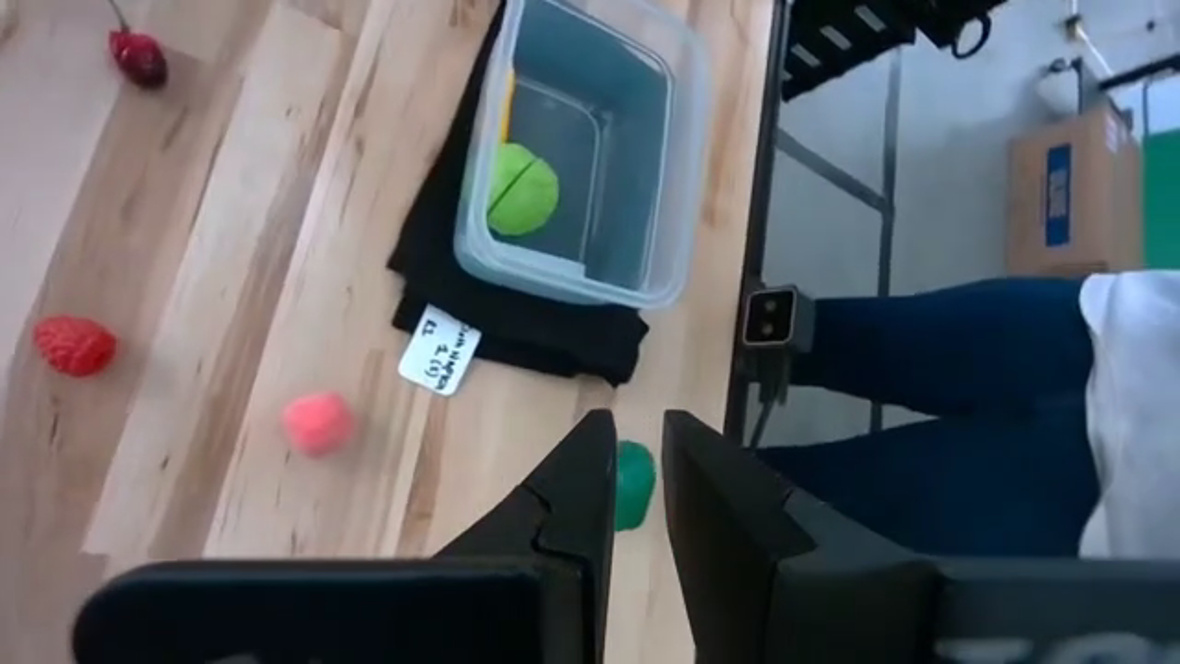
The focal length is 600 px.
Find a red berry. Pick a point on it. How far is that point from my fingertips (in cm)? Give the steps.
Where the fingertips would meet: pixel (649, 442), depth ≈ 11.0 cm
Red berry: pixel (76, 342), depth ≈ 24.0 cm
Ahead = object depth − fingertip depth = 24.0 − 11.0 = 13.0 cm
Right of the fingertips ≈ -22.0 cm
Down from the fingertips ≈ -1.7 cm
Total distance = √(ahead² + right² + down²) = √(13.0² + (-22.0)² + (-1.7)²) = 25.6 cm
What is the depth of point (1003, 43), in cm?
281.8
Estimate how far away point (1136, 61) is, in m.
3.028
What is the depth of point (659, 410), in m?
0.429
